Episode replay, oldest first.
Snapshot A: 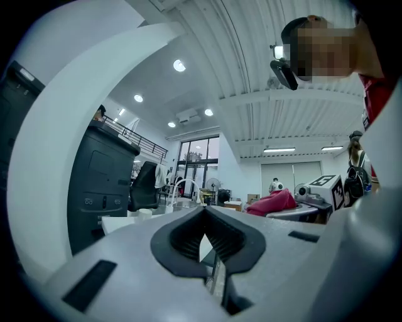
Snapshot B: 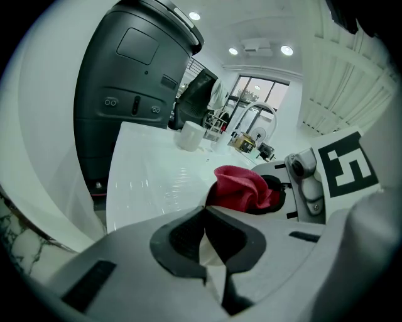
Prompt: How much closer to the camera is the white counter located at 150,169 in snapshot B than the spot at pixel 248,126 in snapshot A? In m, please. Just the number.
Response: 2.37

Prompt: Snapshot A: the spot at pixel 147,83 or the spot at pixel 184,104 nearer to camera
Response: spot at pixel 147,83

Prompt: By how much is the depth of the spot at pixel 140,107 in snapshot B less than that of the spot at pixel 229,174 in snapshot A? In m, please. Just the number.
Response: 4.52

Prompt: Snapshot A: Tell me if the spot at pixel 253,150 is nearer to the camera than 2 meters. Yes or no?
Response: no

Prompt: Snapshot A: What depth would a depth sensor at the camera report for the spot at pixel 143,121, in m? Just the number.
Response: 5.64

